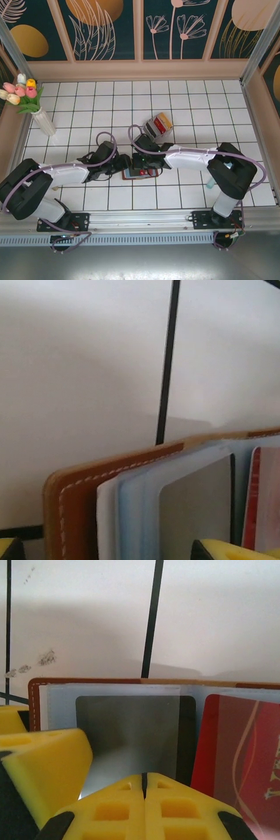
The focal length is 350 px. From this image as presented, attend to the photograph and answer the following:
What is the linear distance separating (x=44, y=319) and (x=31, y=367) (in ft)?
0.044

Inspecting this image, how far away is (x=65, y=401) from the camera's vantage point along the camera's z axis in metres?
0.098

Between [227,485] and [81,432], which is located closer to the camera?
[81,432]

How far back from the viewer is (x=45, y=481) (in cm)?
8.8

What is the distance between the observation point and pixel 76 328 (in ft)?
0.323

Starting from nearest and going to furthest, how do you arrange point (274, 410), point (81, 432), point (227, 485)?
point (81, 432) < point (227, 485) < point (274, 410)

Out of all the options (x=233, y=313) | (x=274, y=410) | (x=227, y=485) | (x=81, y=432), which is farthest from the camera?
(x=274, y=410)

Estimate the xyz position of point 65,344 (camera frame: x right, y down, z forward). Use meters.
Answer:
(-0.021, -0.021, 0.097)

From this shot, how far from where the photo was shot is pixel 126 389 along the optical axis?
112mm

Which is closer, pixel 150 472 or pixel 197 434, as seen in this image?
pixel 150 472

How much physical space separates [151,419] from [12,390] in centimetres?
5.0

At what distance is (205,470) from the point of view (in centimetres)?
11.0

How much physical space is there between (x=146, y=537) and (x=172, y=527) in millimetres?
14

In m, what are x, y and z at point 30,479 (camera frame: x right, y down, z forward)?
(-0.030, 0.016, 0.092)

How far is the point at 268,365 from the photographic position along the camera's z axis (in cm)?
16.5

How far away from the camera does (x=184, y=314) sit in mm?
127

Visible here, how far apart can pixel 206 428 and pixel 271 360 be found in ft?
0.170

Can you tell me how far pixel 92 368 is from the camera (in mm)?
103

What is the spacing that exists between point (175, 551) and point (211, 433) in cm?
5.7

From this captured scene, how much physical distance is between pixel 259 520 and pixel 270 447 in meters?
0.029

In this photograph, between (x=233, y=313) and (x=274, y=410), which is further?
(x=274, y=410)

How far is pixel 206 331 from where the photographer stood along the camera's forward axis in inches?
5.33

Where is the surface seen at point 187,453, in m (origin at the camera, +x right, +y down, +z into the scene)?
(0.014, 0.010, 0.109)
